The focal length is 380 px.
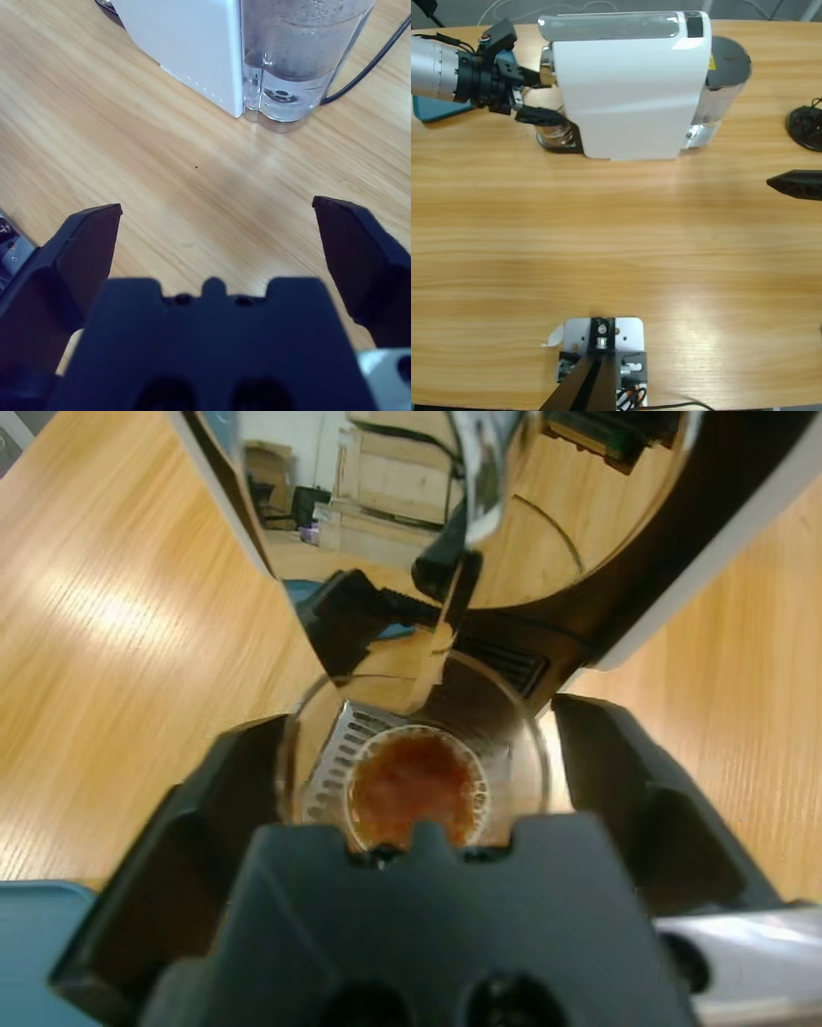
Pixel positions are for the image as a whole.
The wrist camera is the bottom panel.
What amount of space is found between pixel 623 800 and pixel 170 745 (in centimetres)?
22.4

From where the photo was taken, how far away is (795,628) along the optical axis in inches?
9.22

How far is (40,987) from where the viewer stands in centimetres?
17.6

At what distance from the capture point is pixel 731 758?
0.212 m

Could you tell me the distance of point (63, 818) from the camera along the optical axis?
201mm

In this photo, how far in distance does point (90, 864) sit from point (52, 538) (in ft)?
0.733

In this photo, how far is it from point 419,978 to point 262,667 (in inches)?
8.59

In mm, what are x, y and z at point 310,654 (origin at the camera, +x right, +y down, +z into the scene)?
(-65, -54, 228)

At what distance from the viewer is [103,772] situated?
0.208 meters

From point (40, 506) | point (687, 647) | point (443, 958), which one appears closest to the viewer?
point (443, 958)

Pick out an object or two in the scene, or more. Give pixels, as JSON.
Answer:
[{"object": "glass", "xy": [527, 746]}]

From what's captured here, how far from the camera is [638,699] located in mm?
221

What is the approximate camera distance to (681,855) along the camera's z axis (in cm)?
7.4

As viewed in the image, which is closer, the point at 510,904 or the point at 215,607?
the point at 510,904

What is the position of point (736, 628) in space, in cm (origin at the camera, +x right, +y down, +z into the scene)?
(19.7, -7.2, 23.4)

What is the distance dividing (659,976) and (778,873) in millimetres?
229

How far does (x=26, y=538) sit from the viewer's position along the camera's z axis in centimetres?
24.9

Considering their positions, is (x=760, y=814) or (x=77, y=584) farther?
(x=77, y=584)
